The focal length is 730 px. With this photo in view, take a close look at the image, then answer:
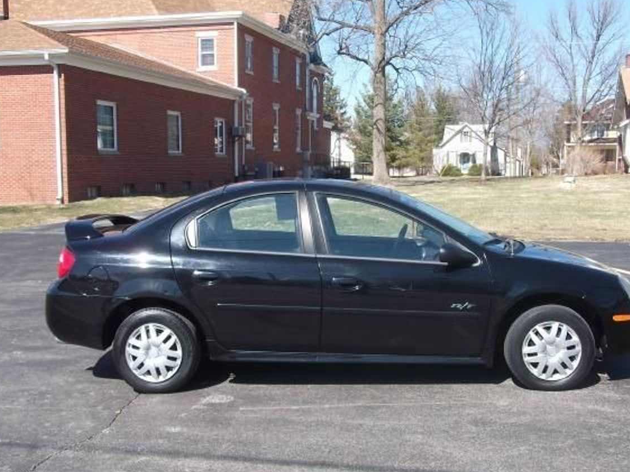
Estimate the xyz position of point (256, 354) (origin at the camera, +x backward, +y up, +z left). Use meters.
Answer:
(-5.37, -0.87, 0.43)

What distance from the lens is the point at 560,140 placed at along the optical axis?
7289 centimetres

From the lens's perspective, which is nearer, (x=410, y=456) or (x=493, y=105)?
(x=410, y=456)

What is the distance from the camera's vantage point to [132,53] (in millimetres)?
33601

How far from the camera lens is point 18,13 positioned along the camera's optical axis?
35.9 m

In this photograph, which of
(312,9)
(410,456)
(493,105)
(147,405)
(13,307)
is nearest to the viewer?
(410,456)

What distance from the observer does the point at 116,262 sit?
17.6ft

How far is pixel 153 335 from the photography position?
210 inches

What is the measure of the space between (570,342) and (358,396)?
1.56 meters

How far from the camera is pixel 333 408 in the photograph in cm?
499

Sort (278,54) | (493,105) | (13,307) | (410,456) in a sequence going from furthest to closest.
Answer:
(493,105) → (278,54) → (13,307) → (410,456)

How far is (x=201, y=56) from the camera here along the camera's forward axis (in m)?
34.1

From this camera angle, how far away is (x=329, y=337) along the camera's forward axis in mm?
5249

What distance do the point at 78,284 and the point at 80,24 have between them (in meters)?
32.4

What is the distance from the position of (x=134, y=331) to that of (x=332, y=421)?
1.62 m

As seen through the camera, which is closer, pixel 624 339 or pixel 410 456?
pixel 410 456

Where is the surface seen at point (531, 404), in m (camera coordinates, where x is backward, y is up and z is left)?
(-5.00, -1.16, -1.49)

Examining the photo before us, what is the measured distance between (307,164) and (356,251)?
40.1m

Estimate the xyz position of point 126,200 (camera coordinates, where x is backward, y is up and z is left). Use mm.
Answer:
(-23229, 1114, 5939)

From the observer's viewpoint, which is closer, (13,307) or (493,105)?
(13,307)

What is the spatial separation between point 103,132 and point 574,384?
21.4m

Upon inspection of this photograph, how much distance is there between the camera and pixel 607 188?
1209 inches

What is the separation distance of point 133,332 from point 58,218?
47.2 ft
